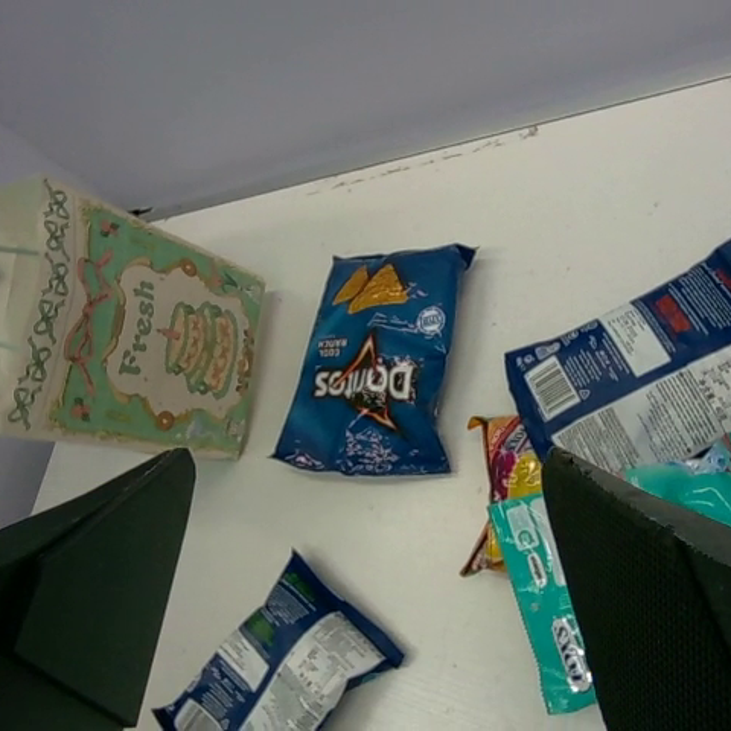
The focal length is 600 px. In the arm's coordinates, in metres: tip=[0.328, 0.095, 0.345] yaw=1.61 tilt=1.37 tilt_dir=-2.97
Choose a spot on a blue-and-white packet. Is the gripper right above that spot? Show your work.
Blue-and-white packet: pixel (670, 367)
Spot straight below the gripper: (633, 585)
Error right in the picture ~ 0.055 m
Error up in the picture ~ 0.130 m
Picture right, in the arm's axes = (cos(yaw), sin(yaw)) = (cos(1.61), sin(1.61)) = (-0.039, 0.999)
Picture up, in the arm's axes = (-sin(yaw), cos(yaw)) = (-0.999, -0.039)
Move = error right * picture right + error up * picture up = 0.055 * (-0.039, 0.999) + 0.130 * (-0.999, -0.039) = (-0.132, 0.050) m
Target = tip + move = (0.328, 0.095) + (-0.132, 0.050) = (0.196, 0.145) m
Length of the move = sqrt((-0.132)**2 + 0.050**2) = 0.141 m
Lined up (within 0.02 m)? 0.141 >= 0.02, so no
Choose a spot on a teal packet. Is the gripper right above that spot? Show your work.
Teal packet: pixel (542, 594)
Spot straight below the gripper: (633, 585)
Error right in the picture ~ -0.050 m
Error up in the picture ~ -0.006 m
Picture right, in the arm's axes = (cos(yaw), sin(yaw)) = (cos(1.61), sin(1.61)) = (-0.039, 0.999)
Picture up, in the arm's axes = (-sin(yaw), cos(yaw)) = (-0.999, -0.039)
Move = error right * picture right + error up * picture up = -0.050 * (-0.039, 0.999) + (-0.006) * (-0.999, -0.039) = (0.008, -0.050) m
Target = tip + move = (0.328, 0.095) + (0.008, -0.050) = (0.336, 0.045) m
Length of the move = sqrt(0.008**2 + (-0.050)**2) = 0.051 m
Lined up (within 0.02 m)? 0.051 >= 0.02, so no
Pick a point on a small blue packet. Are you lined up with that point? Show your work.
Small blue packet: pixel (282, 655)
Spot straight below the gripper: (633, 585)
Error right in the picture ~ -0.258 m
Error up in the picture ~ -0.041 m
Picture right, in the arm's axes = (cos(yaw), sin(yaw)) = (cos(1.61), sin(1.61)) = (-0.039, 0.999)
Picture up, in the arm's axes = (-sin(yaw), cos(yaw)) = (-0.999, -0.039)
Move = error right * picture right + error up * picture up = -0.258 * (-0.039, 0.999) + (-0.041) * (-0.999, -0.039) = (0.051, -0.256) m
Target = tip + move = (0.328, 0.095) + (0.051, -0.256) = (0.379, -0.161) m
Length of the move = sqrt(0.051**2 + (-0.256)**2) = 0.261 m
Lined up (within 0.02 m)? 0.261 >= 0.02, so no
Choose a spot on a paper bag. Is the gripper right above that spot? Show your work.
Paper bag: pixel (128, 344)
Spot straight below the gripper: (633, 585)
Error right in the picture ~ -0.347 m
Error up in the picture ~ 0.205 m
Picture right, in the arm's axes = (cos(yaw), sin(yaw)) = (cos(1.61), sin(1.61)) = (-0.039, 0.999)
Picture up, in the arm's axes = (-sin(yaw), cos(yaw)) = (-0.999, -0.039)
Move = error right * picture right + error up * picture up = -0.347 * (-0.039, 0.999) + 0.205 * (-0.999, -0.039) = (-0.191, -0.355) m
Target = tip + move = (0.328, 0.095) + (-0.191, -0.355) = (0.137, -0.260) m
Length of the move = sqrt((-0.191)**2 + (-0.355)**2) = 0.403 m
Lined up (within 0.02 m)? 0.403 >= 0.02, so no
